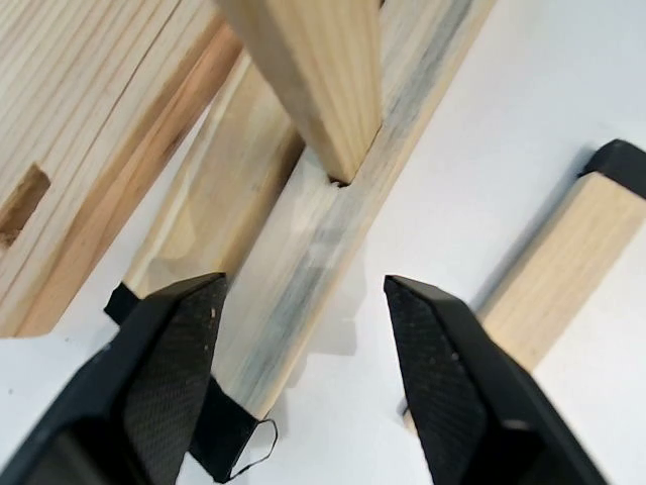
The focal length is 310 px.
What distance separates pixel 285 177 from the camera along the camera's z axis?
0.124m

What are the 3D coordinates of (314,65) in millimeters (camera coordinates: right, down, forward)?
(-1, -36, 57)

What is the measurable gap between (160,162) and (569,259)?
17.7 centimetres

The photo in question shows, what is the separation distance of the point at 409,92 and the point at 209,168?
0.083m

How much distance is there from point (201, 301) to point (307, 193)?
5.8 cm

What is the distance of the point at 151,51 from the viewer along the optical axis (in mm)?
125

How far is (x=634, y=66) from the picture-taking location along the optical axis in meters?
0.122

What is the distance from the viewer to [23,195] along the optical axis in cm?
12.9

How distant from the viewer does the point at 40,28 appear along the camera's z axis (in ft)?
0.432

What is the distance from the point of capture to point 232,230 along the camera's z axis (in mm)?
123

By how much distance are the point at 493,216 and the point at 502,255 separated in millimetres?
16

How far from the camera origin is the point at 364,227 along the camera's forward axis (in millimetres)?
115

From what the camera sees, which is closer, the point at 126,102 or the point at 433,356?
the point at 433,356

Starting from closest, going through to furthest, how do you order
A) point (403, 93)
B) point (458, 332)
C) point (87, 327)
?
1. point (458, 332)
2. point (403, 93)
3. point (87, 327)

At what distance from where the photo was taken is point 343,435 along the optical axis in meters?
0.132

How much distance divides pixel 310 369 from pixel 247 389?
29 mm

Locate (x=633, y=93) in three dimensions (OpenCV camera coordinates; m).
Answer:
(0.129, -0.069, 0.122)

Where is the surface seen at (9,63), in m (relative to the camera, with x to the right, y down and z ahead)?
(-0.139, -0.089, 0.133)

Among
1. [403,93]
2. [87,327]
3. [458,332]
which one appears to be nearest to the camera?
[458,332]

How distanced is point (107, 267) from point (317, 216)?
10.7cm

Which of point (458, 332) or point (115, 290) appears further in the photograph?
point (115, 290)

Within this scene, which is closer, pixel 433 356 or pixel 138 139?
pixel 433 356

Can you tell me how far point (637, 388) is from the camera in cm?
12.0
